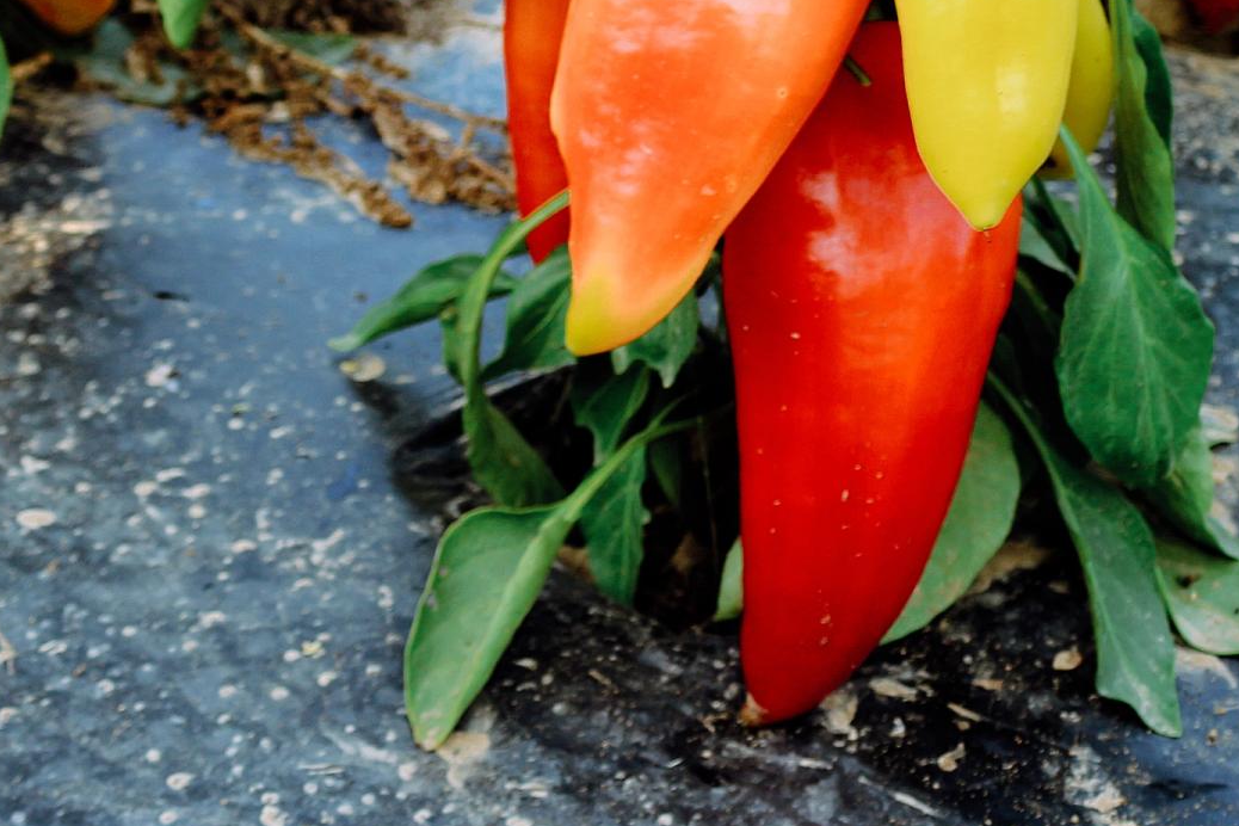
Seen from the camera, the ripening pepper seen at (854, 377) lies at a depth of 63 centimeters.
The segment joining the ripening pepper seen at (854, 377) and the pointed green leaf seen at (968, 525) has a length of 9 centimeters.
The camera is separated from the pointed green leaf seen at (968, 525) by 71 centimeters.
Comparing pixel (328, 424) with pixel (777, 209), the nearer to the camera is pixel (777, 209).
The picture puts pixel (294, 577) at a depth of 71 centimeters.
